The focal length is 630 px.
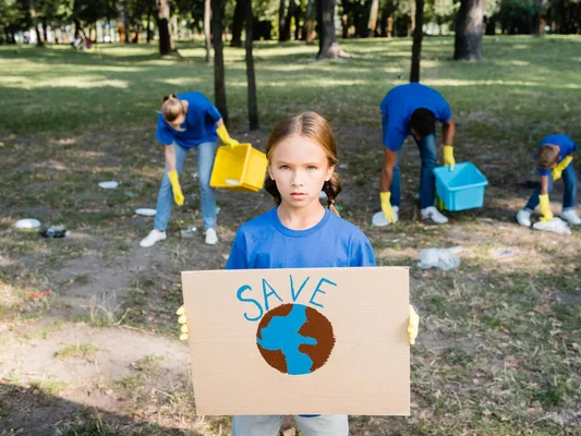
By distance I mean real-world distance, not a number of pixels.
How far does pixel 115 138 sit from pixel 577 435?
8529mm

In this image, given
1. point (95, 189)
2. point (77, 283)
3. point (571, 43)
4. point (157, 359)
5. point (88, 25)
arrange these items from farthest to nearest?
1. point (88, 25)
2. point (571, 43)
3. point (95, 189)
4. point (77, 283)
5. point (157, 359)

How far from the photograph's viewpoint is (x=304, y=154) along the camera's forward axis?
6.24 ft

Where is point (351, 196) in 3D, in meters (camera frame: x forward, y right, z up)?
(6.90, 0.67, 0.23)

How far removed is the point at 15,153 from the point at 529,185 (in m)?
7.01

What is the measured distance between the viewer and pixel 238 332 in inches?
77.0

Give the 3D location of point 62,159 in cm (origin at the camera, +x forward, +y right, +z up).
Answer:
(880, -314, 80)

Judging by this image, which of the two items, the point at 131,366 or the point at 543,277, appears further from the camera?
the point at 543,277

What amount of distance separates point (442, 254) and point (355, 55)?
19161 millimetres

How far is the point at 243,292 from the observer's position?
6.23ft

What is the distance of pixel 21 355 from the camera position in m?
3.71

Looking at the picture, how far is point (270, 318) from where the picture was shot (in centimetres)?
192

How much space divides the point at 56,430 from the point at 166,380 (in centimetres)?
61

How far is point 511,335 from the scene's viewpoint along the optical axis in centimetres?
391

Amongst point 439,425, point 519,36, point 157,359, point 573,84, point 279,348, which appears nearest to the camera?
point 279,348

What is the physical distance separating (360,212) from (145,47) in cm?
2771

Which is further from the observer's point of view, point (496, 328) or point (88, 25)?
point (88, 25)

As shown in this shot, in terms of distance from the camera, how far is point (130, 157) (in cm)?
885

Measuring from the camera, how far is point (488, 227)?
585 cm

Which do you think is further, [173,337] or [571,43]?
[571,43]

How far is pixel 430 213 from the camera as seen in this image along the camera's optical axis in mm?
6070

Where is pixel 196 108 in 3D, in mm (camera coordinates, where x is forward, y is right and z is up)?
(5221, -769, 899)

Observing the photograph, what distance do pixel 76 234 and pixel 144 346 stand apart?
7.74 feet
